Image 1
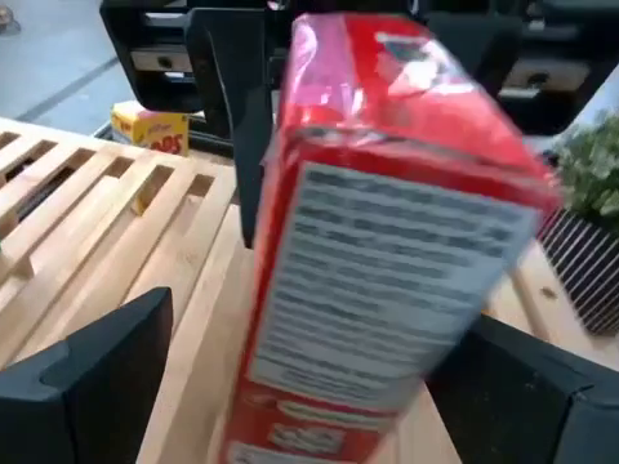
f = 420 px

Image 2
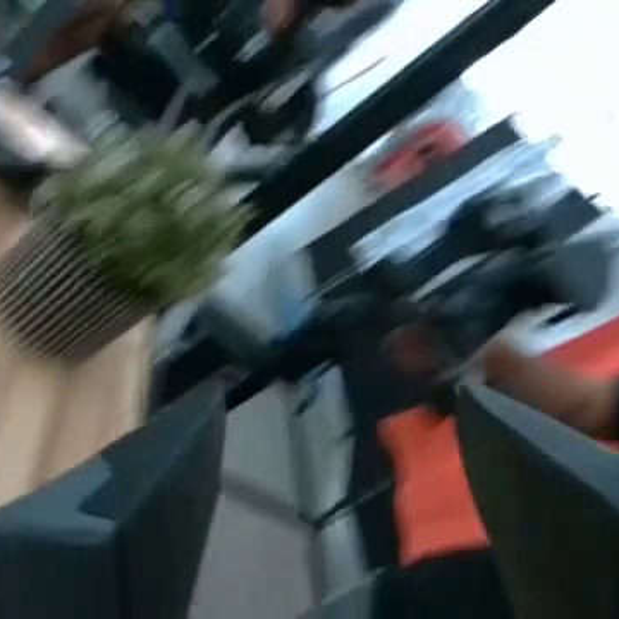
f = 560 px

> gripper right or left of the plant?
Right.
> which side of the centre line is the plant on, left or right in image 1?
Right.
